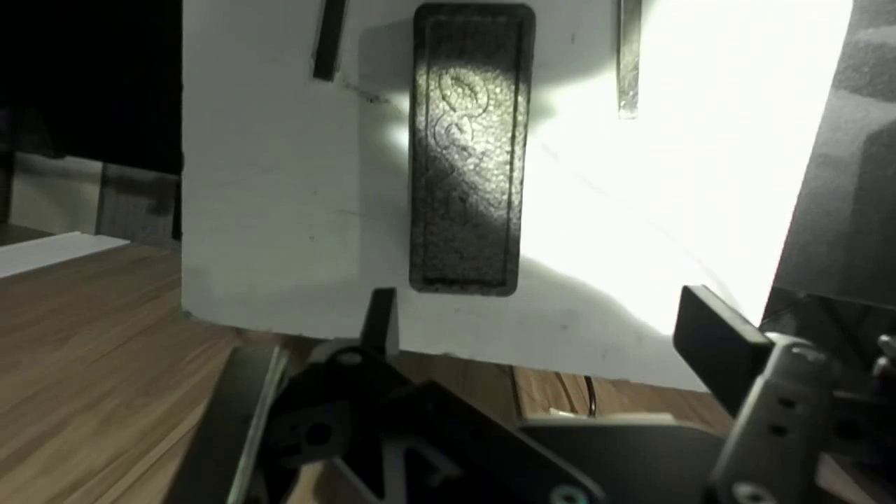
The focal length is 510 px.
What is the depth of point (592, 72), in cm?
23.4
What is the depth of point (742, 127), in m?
0.234
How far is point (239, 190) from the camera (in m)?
0.260
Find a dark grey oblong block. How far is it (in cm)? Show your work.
Location: (474, 39)
Edge pixels: (410, 146), (524, 150)
Apparent size = √((524 - 410)² + (150 - 146)²) = 114 px
Actual size ≈ 4.9 cm
Distance from the camera = focal length · actual size / apparent size = 510 · 4.9 / 114 = 21.9 cm
